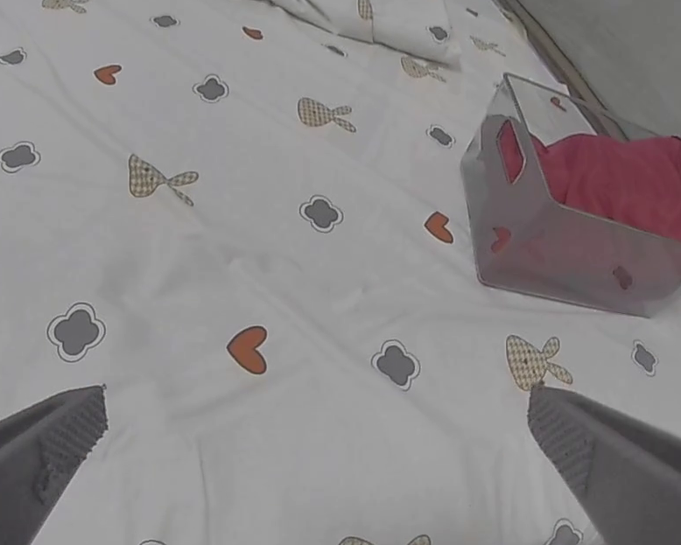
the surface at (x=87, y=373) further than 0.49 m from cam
no
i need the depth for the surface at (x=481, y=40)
90.4 cm
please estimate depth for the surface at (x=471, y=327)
47.4 cm
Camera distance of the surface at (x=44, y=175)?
40.3 cm
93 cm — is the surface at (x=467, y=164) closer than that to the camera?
yes
